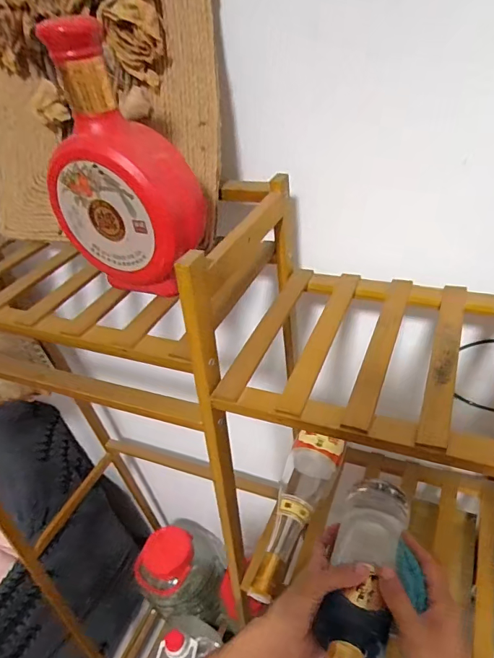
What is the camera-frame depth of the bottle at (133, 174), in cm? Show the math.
Opposite edges: (37, 25), (181, 256)
True size across the line of sight ≈ 21.7 cm
Size in pixels = √((181 - 37)² + (256 - 25)²) = 272 px
Focal length ≈ 420 px
Distance = focal length · true size / size in pixels = 420 · 21.7 / 272 = 33.5 cm
